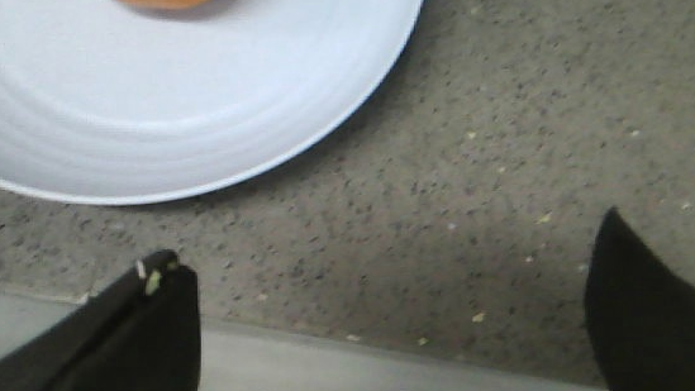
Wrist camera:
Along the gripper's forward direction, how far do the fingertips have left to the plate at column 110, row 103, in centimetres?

13.8 centimetres

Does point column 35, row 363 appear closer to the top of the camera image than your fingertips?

no

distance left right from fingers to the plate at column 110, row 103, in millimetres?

110 millimetres to the left

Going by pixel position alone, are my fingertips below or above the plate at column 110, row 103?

below

